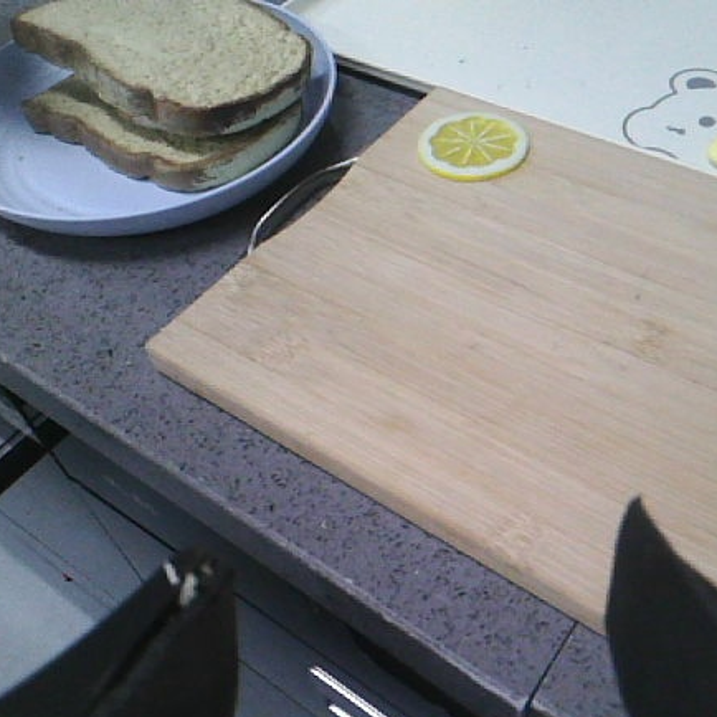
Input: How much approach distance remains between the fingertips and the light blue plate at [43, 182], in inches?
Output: 14.7
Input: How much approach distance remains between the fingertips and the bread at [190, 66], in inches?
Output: 14.3
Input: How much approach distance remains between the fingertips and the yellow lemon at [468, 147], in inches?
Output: 13.8
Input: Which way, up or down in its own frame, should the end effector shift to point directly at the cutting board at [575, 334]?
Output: down
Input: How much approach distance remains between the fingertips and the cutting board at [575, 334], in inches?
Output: 9.4
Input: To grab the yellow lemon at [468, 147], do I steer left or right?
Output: right
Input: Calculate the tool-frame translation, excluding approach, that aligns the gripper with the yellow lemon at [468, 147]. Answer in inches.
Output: 1.2 right, then 1.3 up
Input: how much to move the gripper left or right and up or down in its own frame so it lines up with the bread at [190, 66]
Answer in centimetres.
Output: 11.6 left, then 7.3 up
